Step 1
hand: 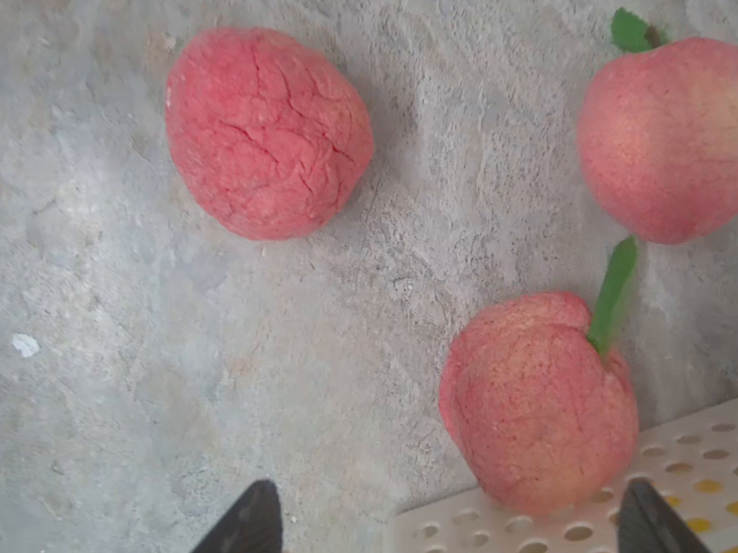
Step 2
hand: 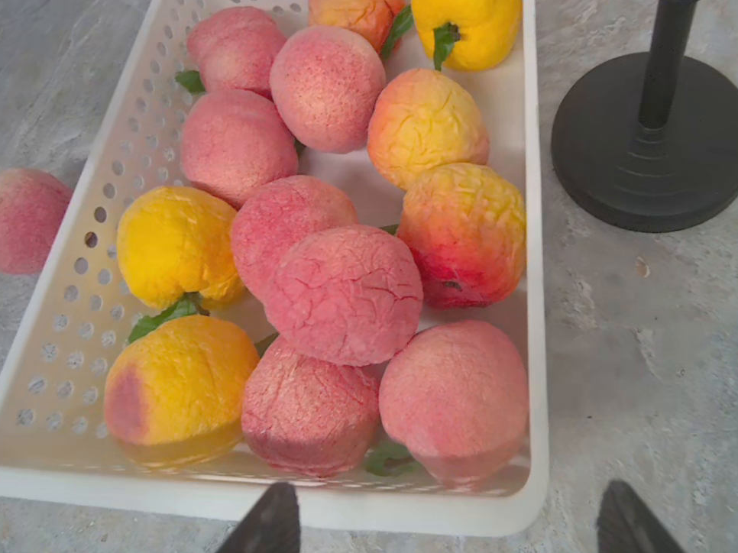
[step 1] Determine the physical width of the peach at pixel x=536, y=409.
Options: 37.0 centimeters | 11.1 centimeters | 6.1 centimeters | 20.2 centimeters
6.1 centimeters
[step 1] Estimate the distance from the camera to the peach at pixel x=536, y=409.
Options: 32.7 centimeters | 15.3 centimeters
15.3 centimeters
